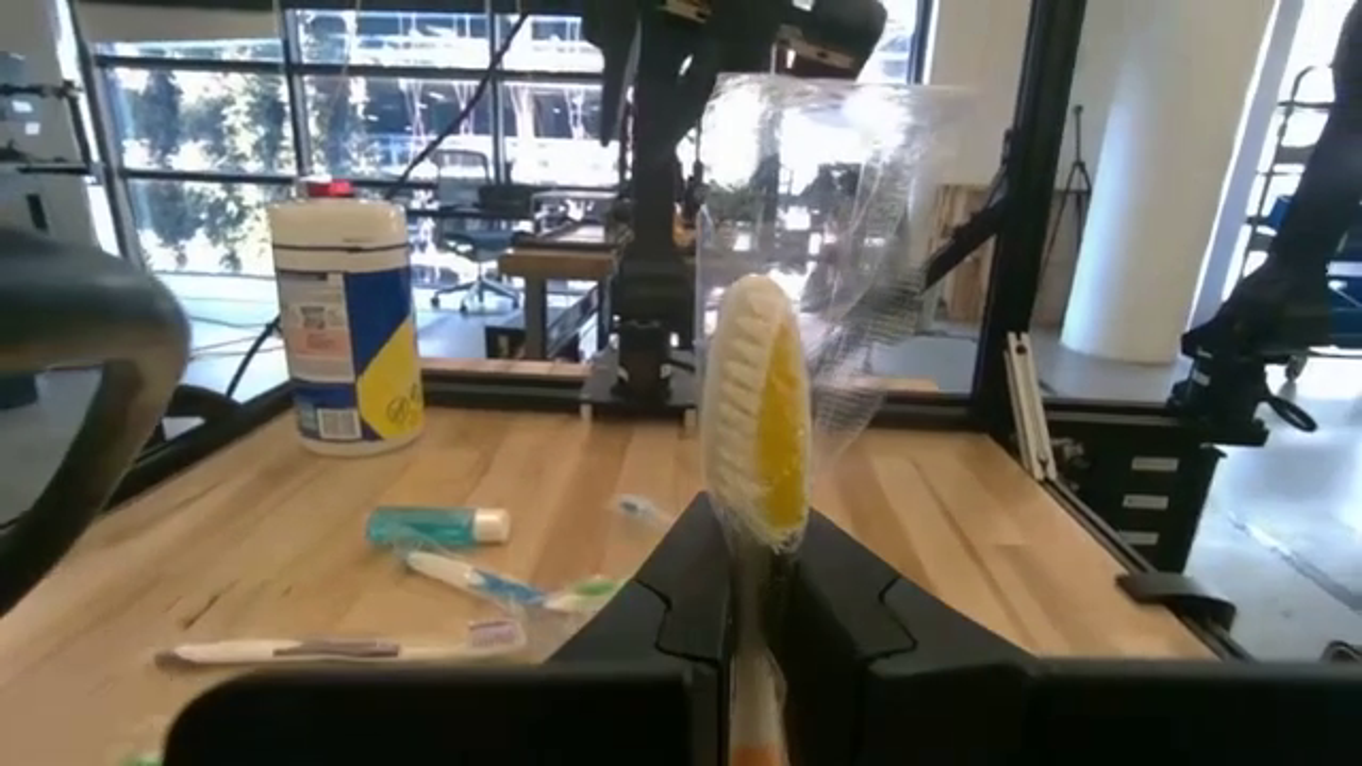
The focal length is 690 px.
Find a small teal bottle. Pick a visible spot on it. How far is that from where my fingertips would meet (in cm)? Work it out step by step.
Where the fingertips would meet: at (749, 510), depth ≈ 11.0 cm
Small teal bottle: at (405, 524), depth ≈ 46.0 cm
Ahead = object depth - fingertip depth = 46.0 - 11.0 = 35.0 cm
Right of the fingertips ≈ -19.7 cm
Down from the fingertips ≈ 7.1 cm
Total distance = √(ahead² + right² + down²) = √(35.0² + (-19.7)² + 7.1²) = 40.8 cm
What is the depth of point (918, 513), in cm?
53.6
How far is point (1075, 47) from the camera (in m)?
0.60
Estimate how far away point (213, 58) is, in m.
4.30
